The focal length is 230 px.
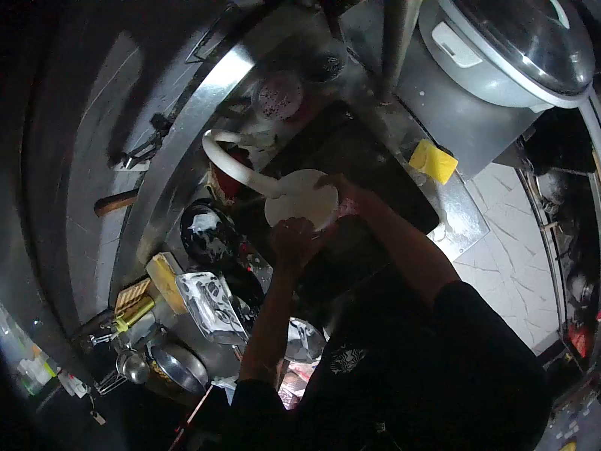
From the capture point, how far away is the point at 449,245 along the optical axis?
511 millimetres

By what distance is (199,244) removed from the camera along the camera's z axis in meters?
0.688

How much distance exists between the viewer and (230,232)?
68.0cm

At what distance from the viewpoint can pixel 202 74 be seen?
359 millimetres

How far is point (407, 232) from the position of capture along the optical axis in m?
0.421

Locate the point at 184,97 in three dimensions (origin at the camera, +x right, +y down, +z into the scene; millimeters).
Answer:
(-248, -254, 377)

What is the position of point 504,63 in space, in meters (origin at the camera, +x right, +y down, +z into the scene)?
(0.286, -0.240, 0.170)

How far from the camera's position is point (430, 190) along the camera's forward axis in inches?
18.93

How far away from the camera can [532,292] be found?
1219 millimetres

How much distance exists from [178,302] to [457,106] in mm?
1154

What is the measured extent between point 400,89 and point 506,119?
302 millimetres

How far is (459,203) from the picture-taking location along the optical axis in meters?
0.468

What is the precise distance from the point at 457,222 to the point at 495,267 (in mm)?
1324

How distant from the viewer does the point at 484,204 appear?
1143 millimetres

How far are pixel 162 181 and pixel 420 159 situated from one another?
626 millimetres

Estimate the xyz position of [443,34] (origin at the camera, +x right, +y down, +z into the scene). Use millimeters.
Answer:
(213, -309, 219)
